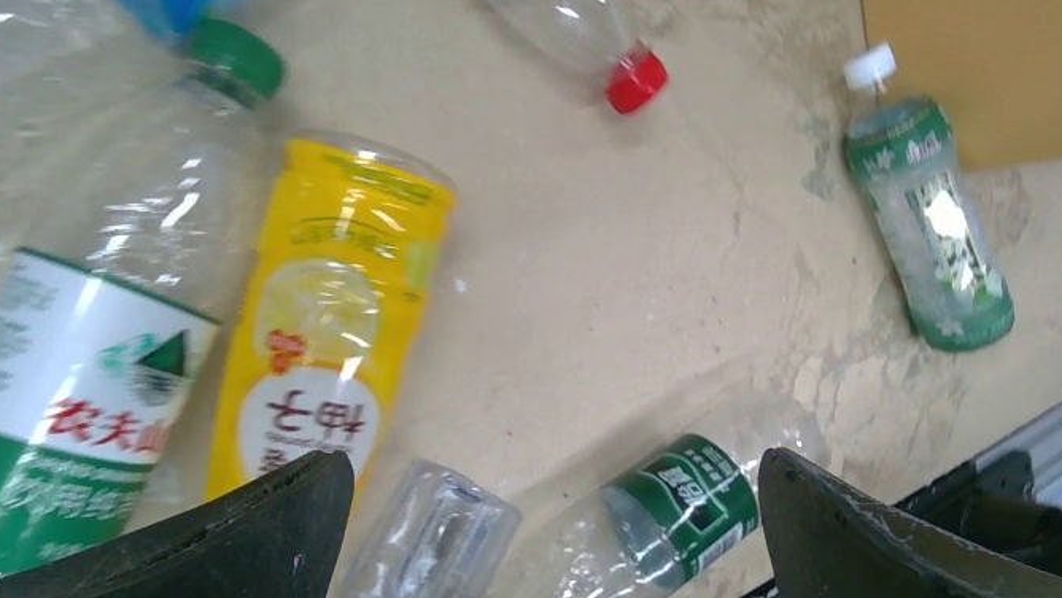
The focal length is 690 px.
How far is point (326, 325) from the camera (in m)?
0.24
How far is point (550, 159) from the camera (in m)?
0.36
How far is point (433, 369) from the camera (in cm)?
32.8
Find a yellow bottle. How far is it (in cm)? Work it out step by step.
Location: (364, 201)
Endpoints: (243, 307), (407, 352)
Apparent size = √((407 − 243)² + (352 − 307)²) = 170 px
Physical size ≈ 5.9 cm
Depth = focal length × physical size ÷ apparent size = 690 × 5.9 ÷ 170 = 23.9 cm
